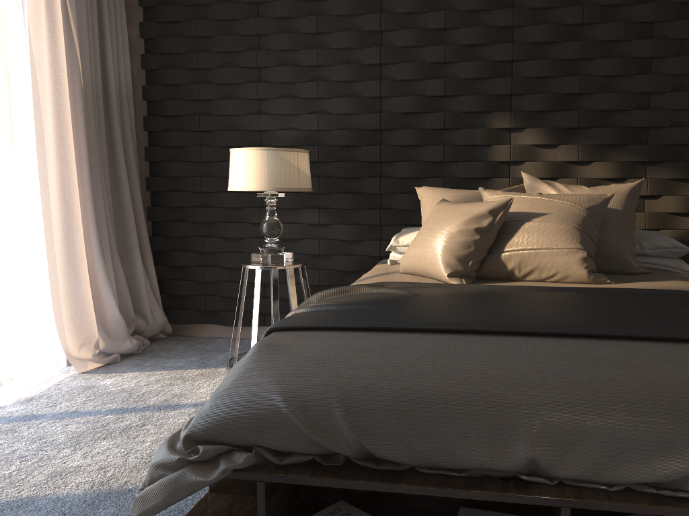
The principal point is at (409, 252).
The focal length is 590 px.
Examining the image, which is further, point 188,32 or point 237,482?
point 188,32

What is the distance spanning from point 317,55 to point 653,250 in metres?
2.29

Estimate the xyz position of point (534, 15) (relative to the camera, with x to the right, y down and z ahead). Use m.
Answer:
(0.74, -1.40, 3.49)

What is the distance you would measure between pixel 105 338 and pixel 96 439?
1179 mm

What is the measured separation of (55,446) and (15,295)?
91 cm

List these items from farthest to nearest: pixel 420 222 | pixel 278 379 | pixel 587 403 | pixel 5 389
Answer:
1. pixel 420 222
2. pixel 5 389
3. pixel 278 379
4. pixel 587 403

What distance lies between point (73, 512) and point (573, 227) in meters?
2.14

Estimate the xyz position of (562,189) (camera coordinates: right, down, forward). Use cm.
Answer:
(78, -32, 301)

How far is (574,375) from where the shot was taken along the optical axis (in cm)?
156

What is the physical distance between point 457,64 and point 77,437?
278cm

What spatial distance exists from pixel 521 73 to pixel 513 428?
8.44ft

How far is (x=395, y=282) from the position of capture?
240cm

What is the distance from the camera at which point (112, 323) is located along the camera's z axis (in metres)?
3.45

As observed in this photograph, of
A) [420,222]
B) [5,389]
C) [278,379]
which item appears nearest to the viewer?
[278,379]

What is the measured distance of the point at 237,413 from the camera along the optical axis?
163 centimetres

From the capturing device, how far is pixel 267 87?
3.77m

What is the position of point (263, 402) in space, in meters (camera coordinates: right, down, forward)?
(-0.40, 0.42, 1.63)

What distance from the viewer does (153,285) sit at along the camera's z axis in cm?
394

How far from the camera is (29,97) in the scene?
298 cm

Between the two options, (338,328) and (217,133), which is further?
(217,133)

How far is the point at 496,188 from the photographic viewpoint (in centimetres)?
362

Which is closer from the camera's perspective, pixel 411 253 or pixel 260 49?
pixel 411 253

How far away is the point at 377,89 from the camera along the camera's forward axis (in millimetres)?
3653
